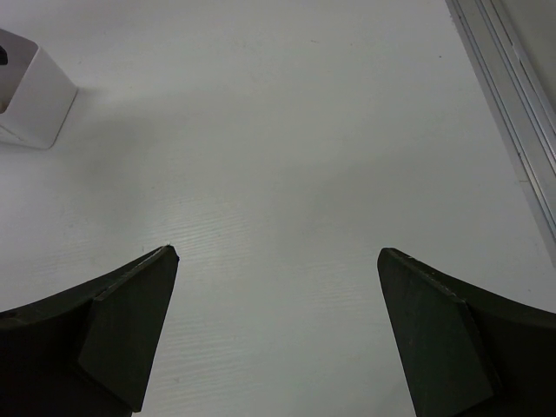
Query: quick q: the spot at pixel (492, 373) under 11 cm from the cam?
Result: Yep
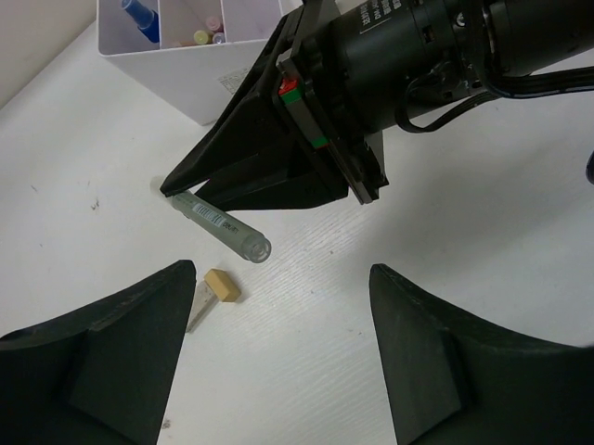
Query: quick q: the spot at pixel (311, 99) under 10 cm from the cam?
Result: Nope
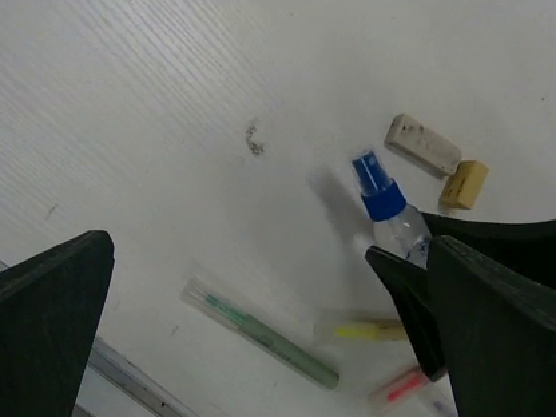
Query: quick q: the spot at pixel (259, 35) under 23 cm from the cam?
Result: Nope
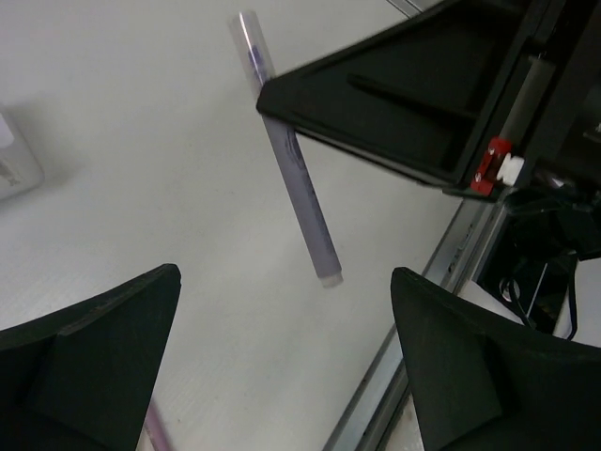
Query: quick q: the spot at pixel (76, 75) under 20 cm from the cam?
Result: Nope
